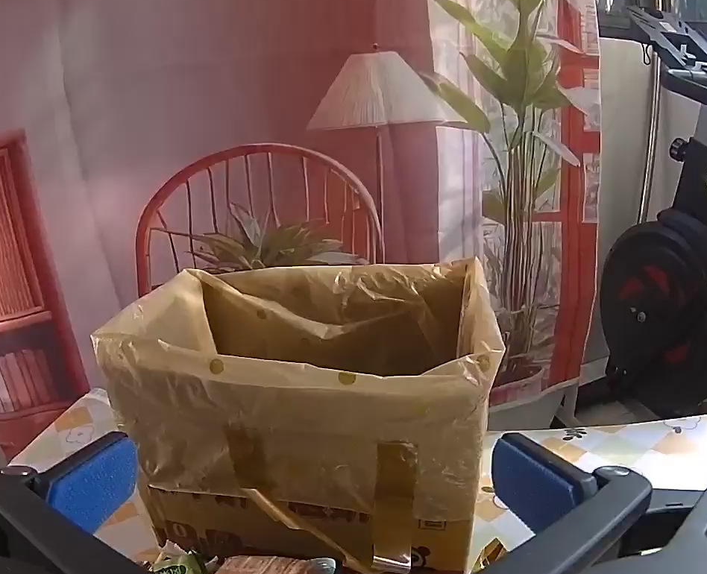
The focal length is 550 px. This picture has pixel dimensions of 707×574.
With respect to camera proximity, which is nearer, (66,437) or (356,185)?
(66,437)

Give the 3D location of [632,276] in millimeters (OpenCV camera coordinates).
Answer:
(720, -29, 1303)

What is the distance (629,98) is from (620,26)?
230mm

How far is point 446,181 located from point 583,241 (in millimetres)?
363

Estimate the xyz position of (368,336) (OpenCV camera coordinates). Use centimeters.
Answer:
(1.4, 4.8, 54.2)

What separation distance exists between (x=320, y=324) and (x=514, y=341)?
67.7 cm

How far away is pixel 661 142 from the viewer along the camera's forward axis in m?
1.42

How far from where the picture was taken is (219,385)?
37.0 cm

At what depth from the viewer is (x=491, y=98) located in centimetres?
92.1

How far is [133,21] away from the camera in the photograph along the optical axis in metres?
0.69

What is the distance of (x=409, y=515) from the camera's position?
380 mm

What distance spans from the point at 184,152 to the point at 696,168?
1058mm

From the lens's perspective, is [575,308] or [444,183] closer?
[444,183]

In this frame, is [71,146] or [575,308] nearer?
[71,146]

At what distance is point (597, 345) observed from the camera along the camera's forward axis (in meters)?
1.48

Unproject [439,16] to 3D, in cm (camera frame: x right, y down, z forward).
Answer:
(14.8, -44.6, 83.6)

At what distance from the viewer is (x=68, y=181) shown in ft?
2.39

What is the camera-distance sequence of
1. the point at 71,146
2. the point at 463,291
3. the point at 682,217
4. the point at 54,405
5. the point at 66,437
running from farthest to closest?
the point at 682,217
the point at 54,405
the point at 71,146
the point at 66,437
the point at 463,291

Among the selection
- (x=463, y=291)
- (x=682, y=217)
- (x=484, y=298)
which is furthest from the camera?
(x=682, y=217)

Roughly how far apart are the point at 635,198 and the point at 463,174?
32.57 inches

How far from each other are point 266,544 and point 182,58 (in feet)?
2.14

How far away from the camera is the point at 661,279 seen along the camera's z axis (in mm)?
1205

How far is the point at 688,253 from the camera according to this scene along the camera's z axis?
3.608 ft
